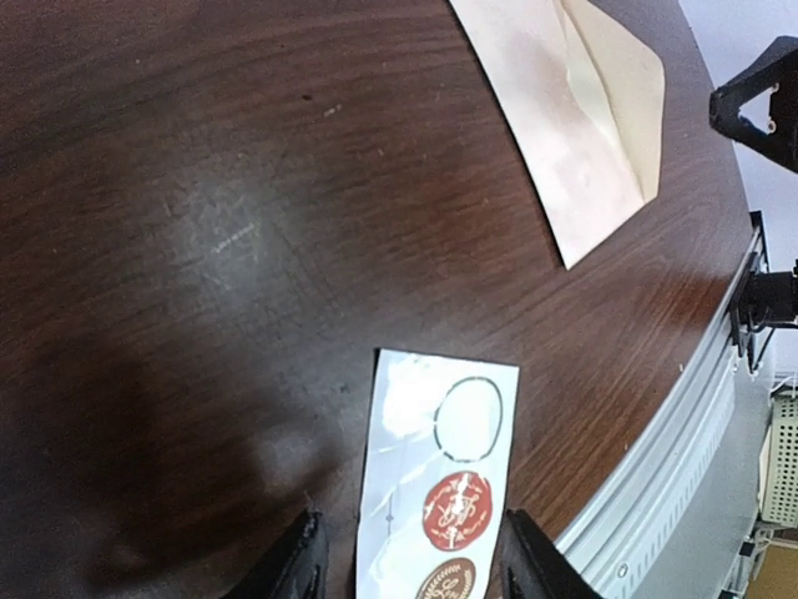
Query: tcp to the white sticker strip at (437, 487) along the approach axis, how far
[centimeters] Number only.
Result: 4.0
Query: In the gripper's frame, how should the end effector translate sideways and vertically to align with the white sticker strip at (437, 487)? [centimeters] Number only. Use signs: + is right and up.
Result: (0.8, -2.9)
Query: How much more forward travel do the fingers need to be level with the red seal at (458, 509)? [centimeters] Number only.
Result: 4.0
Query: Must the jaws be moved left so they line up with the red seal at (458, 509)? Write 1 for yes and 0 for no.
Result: 0
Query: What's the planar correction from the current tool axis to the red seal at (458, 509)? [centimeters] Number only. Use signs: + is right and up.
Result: (1.7, -4.2)
